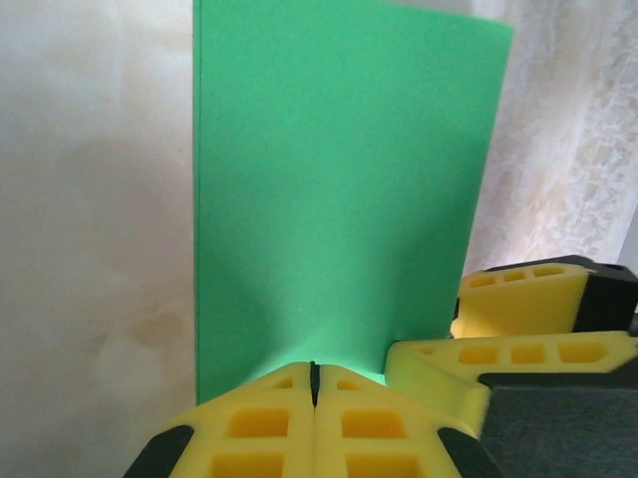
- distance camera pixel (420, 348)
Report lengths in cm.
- 11.4 cm
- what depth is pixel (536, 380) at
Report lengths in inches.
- 3.4 in
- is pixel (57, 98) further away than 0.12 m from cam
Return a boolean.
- false
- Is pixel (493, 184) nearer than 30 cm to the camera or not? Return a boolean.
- true
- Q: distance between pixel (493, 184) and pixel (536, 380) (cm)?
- 10.2 cm
